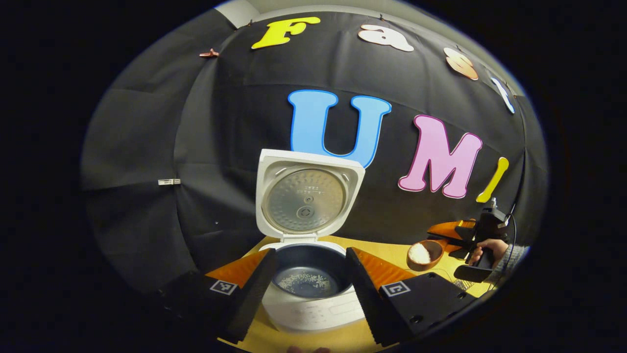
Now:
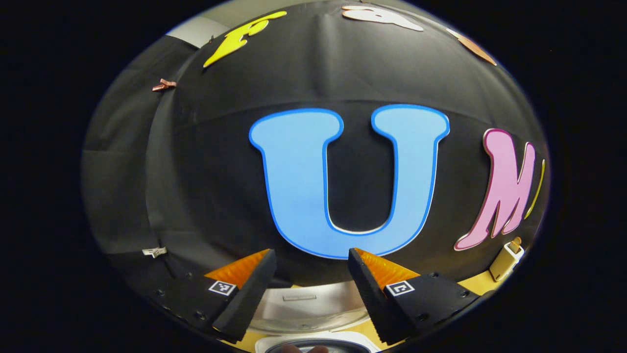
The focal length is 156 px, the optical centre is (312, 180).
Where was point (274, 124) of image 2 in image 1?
[302, 95]
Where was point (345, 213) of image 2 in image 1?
[331, 143]
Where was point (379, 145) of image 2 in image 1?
[353, 111]
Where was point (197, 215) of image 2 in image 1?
[223, 149]
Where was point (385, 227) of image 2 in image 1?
[351, 154]
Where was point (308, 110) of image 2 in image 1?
[322, 91]
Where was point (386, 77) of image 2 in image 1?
[365, 81]
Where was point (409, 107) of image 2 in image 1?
[372, 97]
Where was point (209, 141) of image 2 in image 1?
[253, 97]
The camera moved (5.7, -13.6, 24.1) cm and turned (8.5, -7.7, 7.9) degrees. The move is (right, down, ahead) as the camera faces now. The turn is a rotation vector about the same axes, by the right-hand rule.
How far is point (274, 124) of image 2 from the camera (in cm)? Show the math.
Same point in image 1: (302, 95)
Lens distortion: too large to triangulate
Depth by eye ≈ 25.0 cm
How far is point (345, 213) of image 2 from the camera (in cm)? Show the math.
Same point in image 1: (331, 143)
Lens distortion: too large to triangulate
Depth by eye ≈ 25.0 cm
